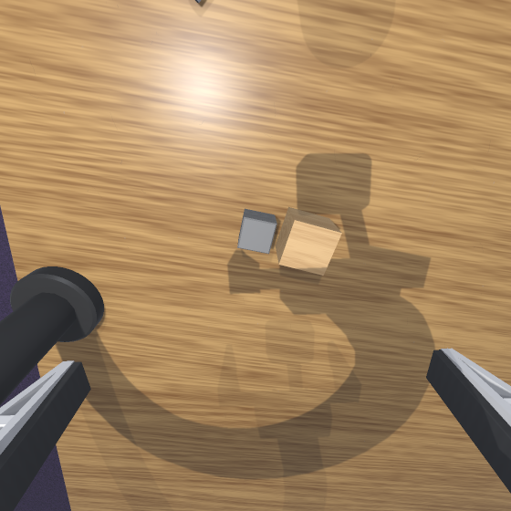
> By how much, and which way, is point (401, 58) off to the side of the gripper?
0.120 meters right.
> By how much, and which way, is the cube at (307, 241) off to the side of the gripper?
0.047 meters right.
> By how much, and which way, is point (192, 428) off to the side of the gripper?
0.092 meters left.
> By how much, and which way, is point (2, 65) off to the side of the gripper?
0.202 meters left.
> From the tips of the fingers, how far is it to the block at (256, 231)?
Roughly 0.179 meters.
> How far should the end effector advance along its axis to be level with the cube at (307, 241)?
Roughly 0.165 meters.
